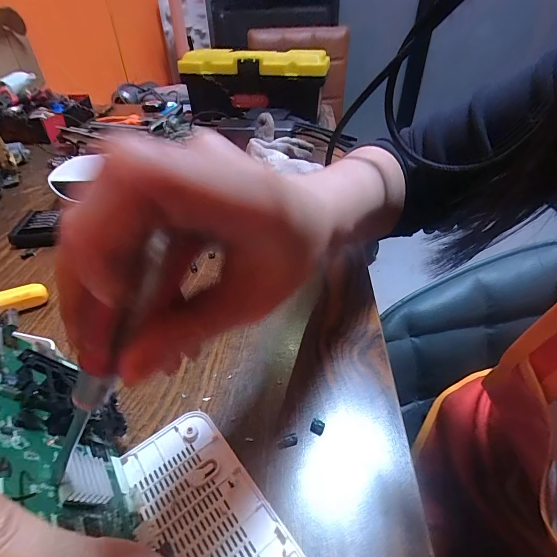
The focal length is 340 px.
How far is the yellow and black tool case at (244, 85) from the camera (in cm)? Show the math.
Edge pixels: (179, 74), (325, 81)
Real size ≈ 30.9 cm
Apparent size = √((325 - 179)² + (81 - 74)²) = 146 px
Distance from the camera = focal length · real size / apparent size = 340 · 30.9 / 146 = 72.0 cm
